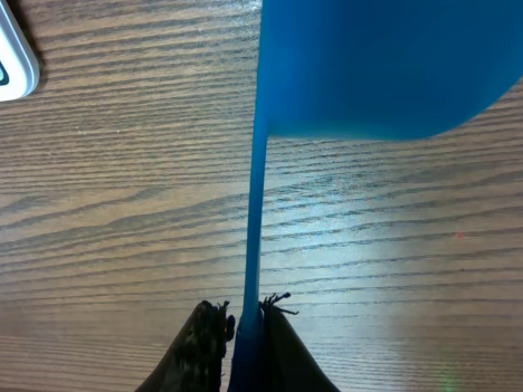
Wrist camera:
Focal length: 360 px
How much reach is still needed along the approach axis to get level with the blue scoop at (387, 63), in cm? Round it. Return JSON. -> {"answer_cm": 6}
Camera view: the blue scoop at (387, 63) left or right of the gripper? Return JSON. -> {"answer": "right"}
